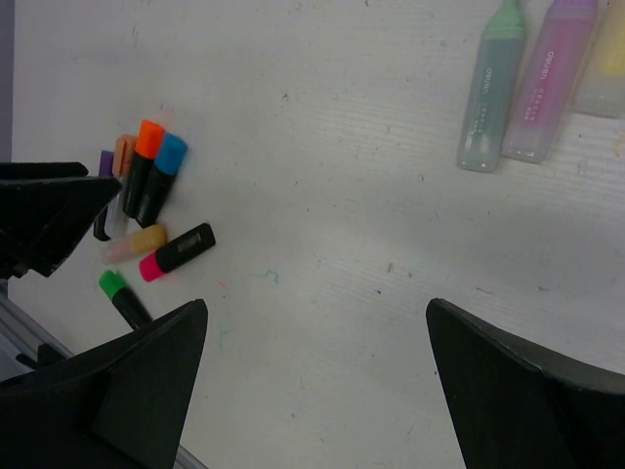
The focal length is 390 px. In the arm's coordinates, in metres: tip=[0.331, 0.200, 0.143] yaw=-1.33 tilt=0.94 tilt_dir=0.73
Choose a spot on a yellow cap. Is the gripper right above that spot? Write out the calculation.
Yellow cap: at (150, 238)
Going straight down, the gripper lands at: (423, 253)
Gap right in the image ≈ -0.275 m
Gap up in the image ≈ -0.001 m
Image right, in the arm's axes = (cos(yaw), sin(yaw)) = (cos(-1.33), sin(-1.33)) = (0.238, -0.971)
Image up, in the arm's axes = (-sin(yaw), cos(yaw)) = (0.971, 0.238)
Move = gap right × image right + gap up × image up = -0.275 × (0.238, -0.971) + (-0.001) × (0.971, 0.238) = (-0.066, 0.267) m
Target = tip + move = (0.331, 0.200) + (-0.066, 0.267) = (0.265, 0.467) m
Length of the move = √((-0.066)² + 0.267²) = 0.275 m
Lined up (within 0.02 m)? 0.275 ≥ 0.02, so no
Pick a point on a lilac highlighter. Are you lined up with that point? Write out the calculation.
Lilac highlighter: at (569, 20)
Going straight down, the gripper lands at: (423, 253)
Gap right in the image ≈ 0.079 m
Gap up in the image ≈ 0.128 m
Image right, in the arm's axes = (cos(yaw), sin(yaw)) = (cos(-1.33), sin(-1.33)) = (0.238, -0.971)
Image up, in the arm's axes = (-sin(yaw), cos(yaw)) = (0.971, 0.238)
Move = gap right × image right + gap up × image up = 0.079 × (0.238, -0.971) + 0.128 × (0.971, 0.238) = (0.143, -0.046) m
Target = tip + move = (0.331, 0.200) + (0.143, -0.046) = (0.474, 0.154) m
Length of the move = √(0.143² + (-0.046)²) = 0.150 m
Lined up (within 0.02 m)? 0.150 ≥ 0.02, so no
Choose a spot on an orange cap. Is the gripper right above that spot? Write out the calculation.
Orange cap: at (152, 132)
Going straight down, the gripper lands at: (423, 253)
Gap right in the image ≈ -0.272 m
Gap up in the image ≈ 0.106 m
Image right, in the arm's axes = (cos(yaw), sin(yaw)) = (cos(-1.33), sin(-1.33)) = (0.238, -0.971)
Image up, in the arm's axes = (-sin(yaw), cos(yaw)) = (0.971, 0.238)
Move = gap right × image right + gap up × image up = -0.272 × (0.238, -0.971) + 0.106 × (0.971, 0.238) = (0.038, 0.289) m
Target = tip + move = (0.331, 0.200) + (0.038, 0.289) = (0.369, 0.489) m
Length of the move = √(0.038² + 0.289²) = 0.291 m
Lined up (within 0.02 m)? 0.291 ≥ 0.02, so no
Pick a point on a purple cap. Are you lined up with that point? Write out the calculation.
Purple cap: at (107, 156)
Going straight down, the gripper lands at: (423, 253)
Gap right in the image ≈ -0.350 m
Gap up in the image ≈ 0.087 m
Image right, in the arm's axes = (cos(yaw), sin(yaw)) = (cos(-1.33), sin(-1.33)) = (0.238, -0.971)
Image up, in the arm's axes = (-sin(yaw), cos(yaw)) = (0.971, 0.238)
Move = gap right × image right + gap up × image up = -0.350 × (0.238, -0.971) + 0.087 × (0.971, 0.238) = (0.001, 0.361) m
Target = tip + move = (0.331, 0.200) + (0.001, 0.361) = (0.332, 0.561) m
Length of the move = √(0.001² + 0.361²) = 0.361 m
Lined up (within 0.02 m)? 0.361 ≥ 0.02, so no
